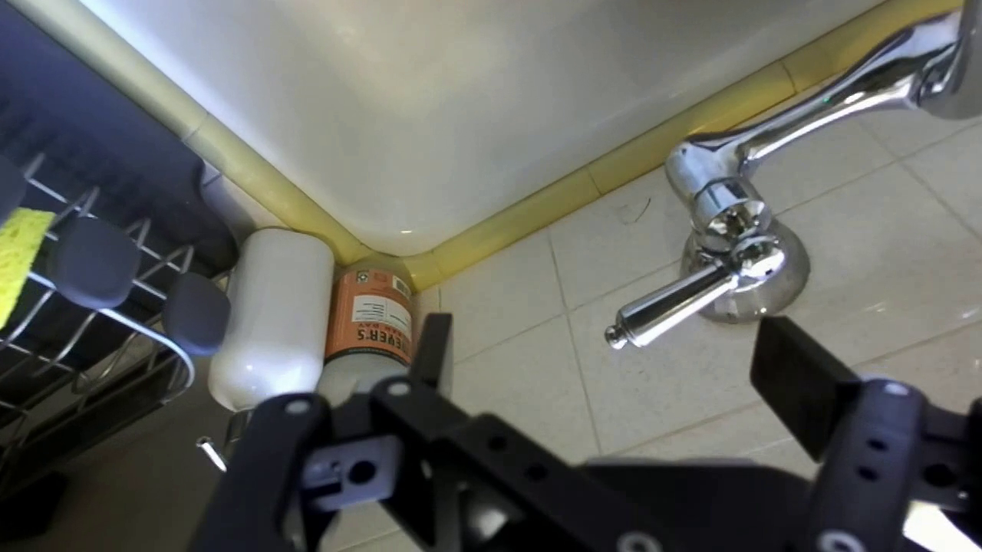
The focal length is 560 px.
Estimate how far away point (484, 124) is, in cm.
49.8
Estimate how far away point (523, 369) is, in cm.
38.8
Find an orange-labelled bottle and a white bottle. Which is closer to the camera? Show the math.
Orange-labelled bottle: pixel (373, 314), depth: about 42.2 cm
White bottle: pixel (275, 306), depth: about 37.8 cm
Compare the depths: 37.8 < 42.2
Closer to the camera: white bottle
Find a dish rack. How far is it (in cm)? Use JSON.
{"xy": [93, 260], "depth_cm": 28.9}
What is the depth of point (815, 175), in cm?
35.1
